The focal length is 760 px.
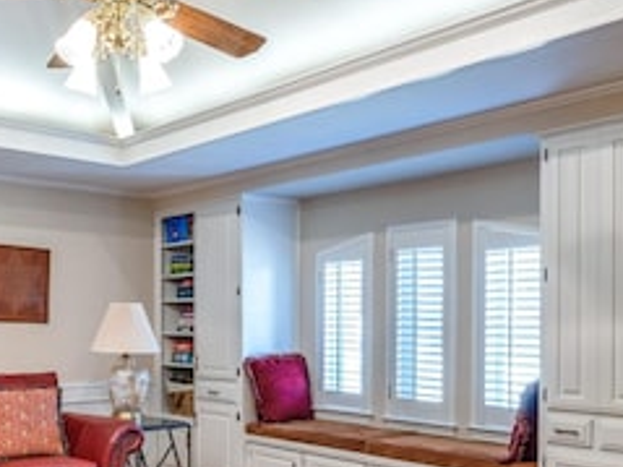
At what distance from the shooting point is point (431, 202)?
5301 mm

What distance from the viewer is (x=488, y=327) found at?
496 centimetres

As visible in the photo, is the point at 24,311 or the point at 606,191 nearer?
the point at 606,191

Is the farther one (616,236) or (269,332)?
(269,332)

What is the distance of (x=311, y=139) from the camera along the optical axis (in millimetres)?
4656

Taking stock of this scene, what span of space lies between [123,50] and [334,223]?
3.44 meters

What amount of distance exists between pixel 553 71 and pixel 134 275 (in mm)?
3571

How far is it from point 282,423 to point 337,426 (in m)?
0.38

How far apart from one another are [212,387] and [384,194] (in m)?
1.83

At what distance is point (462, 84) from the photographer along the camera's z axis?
379 centimetres

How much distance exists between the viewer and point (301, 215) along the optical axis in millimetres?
5991

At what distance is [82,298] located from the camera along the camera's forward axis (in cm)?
569

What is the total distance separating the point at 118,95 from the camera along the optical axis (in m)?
4.62

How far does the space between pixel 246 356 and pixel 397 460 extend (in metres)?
1.41

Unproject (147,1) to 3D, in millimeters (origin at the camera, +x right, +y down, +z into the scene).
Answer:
(-506, -687, 2353)

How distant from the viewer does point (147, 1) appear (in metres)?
2.35

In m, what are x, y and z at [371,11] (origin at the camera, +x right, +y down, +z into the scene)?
(0.22, -0.96, 3.69)

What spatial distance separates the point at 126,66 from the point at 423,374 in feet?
8.90

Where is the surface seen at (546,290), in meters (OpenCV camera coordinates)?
(1.11, 0.31, 4.06)

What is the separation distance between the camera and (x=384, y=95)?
3858 millimetres
